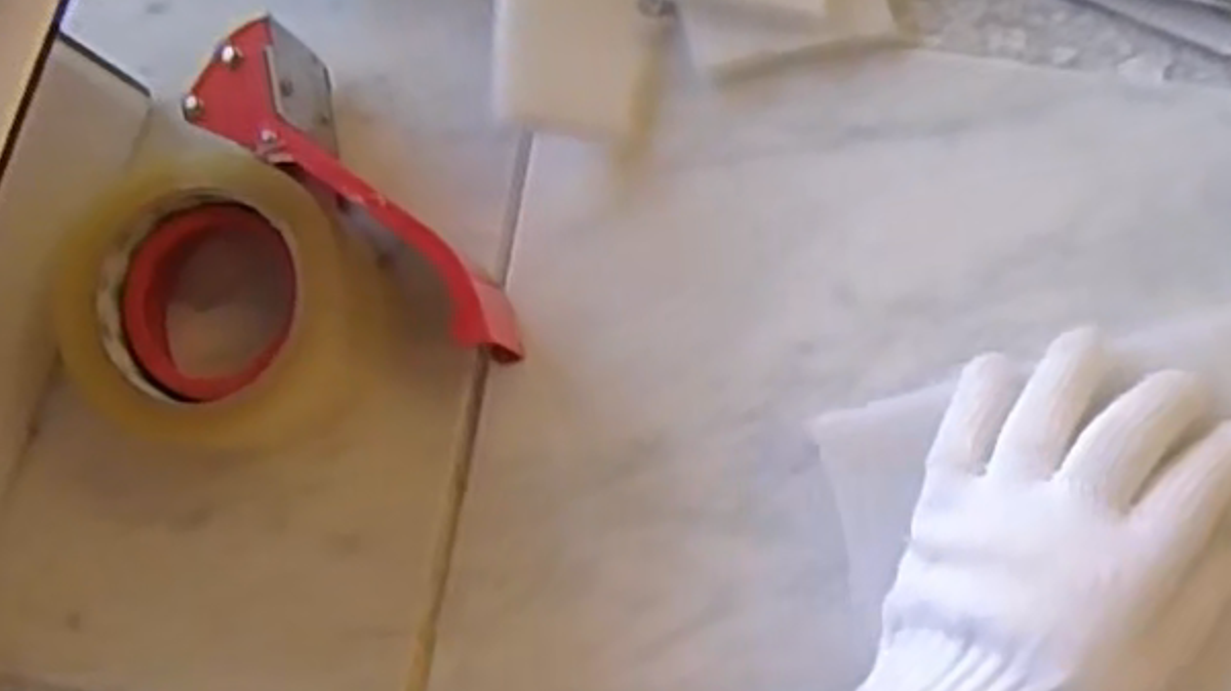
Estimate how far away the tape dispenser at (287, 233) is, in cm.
47.8
